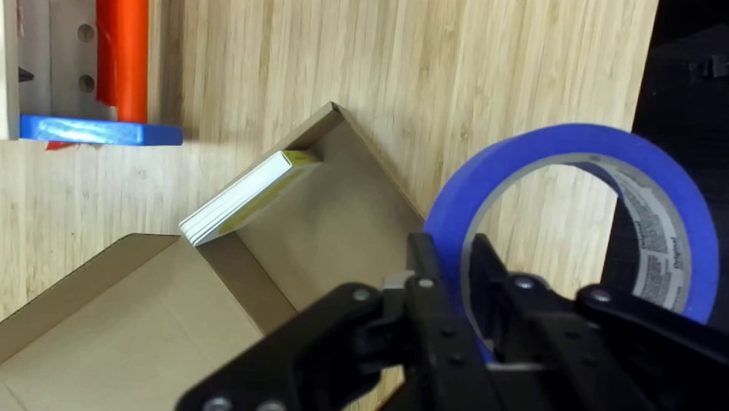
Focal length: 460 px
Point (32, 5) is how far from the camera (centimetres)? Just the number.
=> 37.5
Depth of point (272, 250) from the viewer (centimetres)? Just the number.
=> 40.1
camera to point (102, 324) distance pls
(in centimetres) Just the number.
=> 31.7
